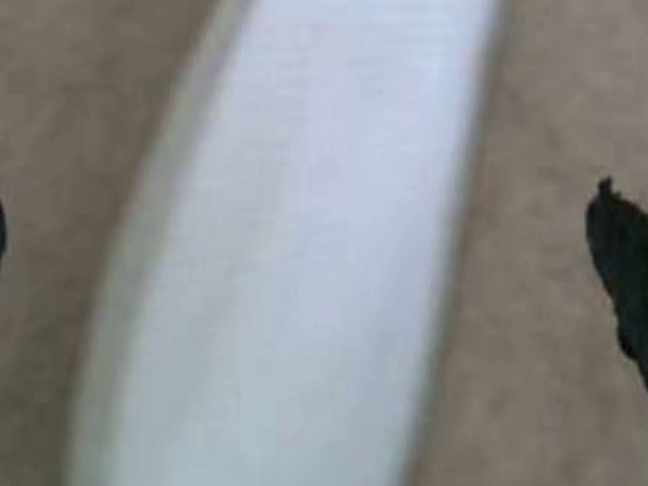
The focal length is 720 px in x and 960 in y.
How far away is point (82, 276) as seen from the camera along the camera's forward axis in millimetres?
219

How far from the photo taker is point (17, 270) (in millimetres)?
217

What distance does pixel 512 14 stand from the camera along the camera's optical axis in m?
0.264

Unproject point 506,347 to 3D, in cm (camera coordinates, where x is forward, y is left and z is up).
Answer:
(24.5, -5.9, -2.6)

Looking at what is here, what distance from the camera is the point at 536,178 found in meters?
0.256

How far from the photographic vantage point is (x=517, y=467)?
0.239 metres

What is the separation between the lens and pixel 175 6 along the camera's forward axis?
0.232 meters

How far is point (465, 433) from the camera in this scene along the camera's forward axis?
23.9 centimetres

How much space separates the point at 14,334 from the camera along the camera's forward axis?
0.215 metres

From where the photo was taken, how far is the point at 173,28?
0.757 ft

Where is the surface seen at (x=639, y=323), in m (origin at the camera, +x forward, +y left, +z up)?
(0.116, -0.048, -0.009)

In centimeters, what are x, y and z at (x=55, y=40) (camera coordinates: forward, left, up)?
(22.6, 8.8, 5.0)
